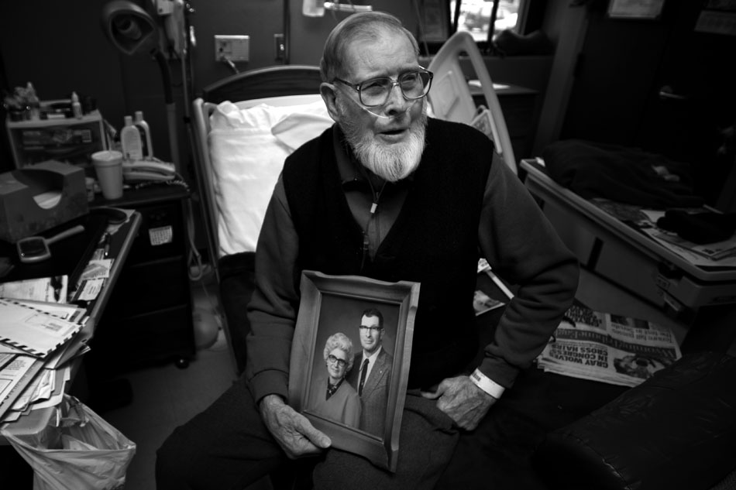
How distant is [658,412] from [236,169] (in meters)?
1.60

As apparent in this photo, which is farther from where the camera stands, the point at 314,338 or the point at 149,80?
the point at 149,80

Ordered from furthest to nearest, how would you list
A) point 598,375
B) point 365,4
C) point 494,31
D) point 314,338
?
point 494,31 > point 365,4 > point 598,375 > point 314,338

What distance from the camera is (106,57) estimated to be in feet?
6.97

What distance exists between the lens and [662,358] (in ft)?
4.67

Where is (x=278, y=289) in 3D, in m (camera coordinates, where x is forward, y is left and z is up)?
(1.26, 0.23, -0.11)

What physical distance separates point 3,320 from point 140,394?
104 cm

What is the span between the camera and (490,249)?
115 cm

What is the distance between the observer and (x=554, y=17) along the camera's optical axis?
12.1ft

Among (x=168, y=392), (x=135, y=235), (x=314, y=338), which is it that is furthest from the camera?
(x=168, y=392)

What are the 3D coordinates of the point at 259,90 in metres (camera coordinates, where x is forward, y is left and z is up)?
(2.36, 0.52, 0.73)

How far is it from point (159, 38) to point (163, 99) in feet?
2.12

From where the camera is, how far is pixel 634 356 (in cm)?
143

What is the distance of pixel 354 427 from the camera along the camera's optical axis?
1049 millimetres

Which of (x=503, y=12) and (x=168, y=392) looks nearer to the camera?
(x=168, y=392)

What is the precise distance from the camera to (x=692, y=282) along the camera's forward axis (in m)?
1.58

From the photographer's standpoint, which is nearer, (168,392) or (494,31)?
(168,392)

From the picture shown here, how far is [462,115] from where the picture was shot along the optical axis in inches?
86.3

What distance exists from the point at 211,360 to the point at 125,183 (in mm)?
859

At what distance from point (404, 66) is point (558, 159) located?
1.45m

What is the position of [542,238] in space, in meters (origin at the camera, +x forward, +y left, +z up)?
(1.12, -0.39, 0.01)

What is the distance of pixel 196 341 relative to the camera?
224 centimetres

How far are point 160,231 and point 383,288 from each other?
3.66 ft
